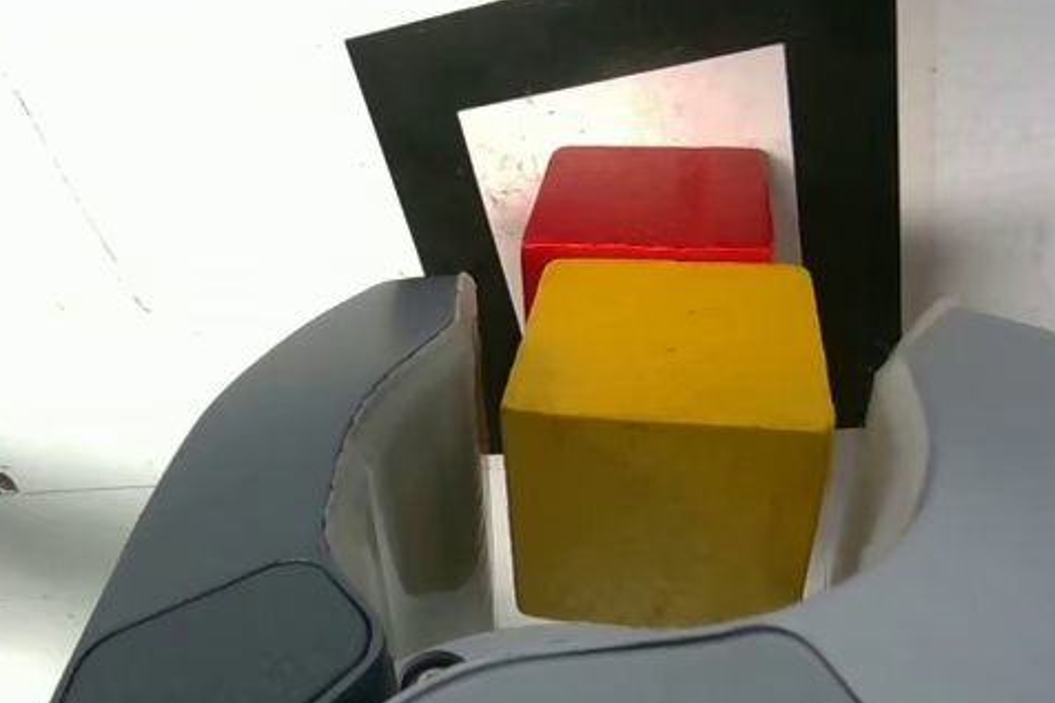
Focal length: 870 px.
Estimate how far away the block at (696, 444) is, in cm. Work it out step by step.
Physical size: about 4.0 cm
Edge pixels: (503, 438), (828, 449)
Size in the image = sqrt((828 - 503)^2 + (449 - 438)^2) = 325 px
Depth = focal length * physical size / size in the image = 870 * 4.0 / 325 = 10.7 cm
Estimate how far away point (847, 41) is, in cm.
14.8
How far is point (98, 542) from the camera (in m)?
0.285
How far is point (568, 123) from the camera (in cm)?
16.8
